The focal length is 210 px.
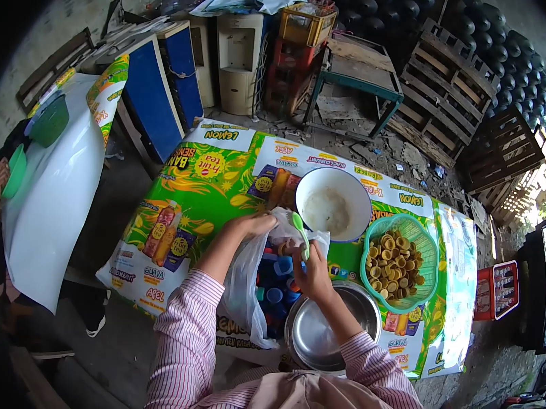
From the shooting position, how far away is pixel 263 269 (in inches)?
17.02

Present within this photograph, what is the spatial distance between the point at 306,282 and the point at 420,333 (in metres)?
0.460

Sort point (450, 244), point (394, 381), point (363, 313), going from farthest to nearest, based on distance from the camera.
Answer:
point (450, 244) > point (363, 313) > point (394, 381)

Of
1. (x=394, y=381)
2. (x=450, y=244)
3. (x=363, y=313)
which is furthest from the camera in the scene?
(x=450, y=244)

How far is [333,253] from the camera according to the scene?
23.68 inches

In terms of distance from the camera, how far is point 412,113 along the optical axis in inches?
65.88

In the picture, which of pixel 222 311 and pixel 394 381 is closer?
pixel 394 381

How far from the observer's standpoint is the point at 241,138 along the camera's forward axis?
683 millimetres

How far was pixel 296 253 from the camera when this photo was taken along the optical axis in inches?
15.15

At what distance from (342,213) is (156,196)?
0.562 meters

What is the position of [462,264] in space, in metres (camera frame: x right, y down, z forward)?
(0.707, 0.218, 0.527)

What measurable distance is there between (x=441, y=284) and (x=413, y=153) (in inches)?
68.82

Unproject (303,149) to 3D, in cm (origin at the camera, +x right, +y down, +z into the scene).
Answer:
(9.8, -18.3, 67.7)

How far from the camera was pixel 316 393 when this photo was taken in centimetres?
19.6

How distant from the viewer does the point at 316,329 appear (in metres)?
0.434

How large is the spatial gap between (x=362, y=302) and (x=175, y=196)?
1.951 ft

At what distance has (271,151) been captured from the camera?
66.3cm

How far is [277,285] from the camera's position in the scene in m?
0.425

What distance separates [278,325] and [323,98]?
7.107ft

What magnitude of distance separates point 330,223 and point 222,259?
34.2 cm

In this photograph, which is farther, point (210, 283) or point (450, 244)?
point (450, 244)

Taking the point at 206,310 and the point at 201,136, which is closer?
the point at 206,310

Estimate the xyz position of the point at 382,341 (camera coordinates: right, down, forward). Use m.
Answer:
(0.296, 0.378, 0.431)
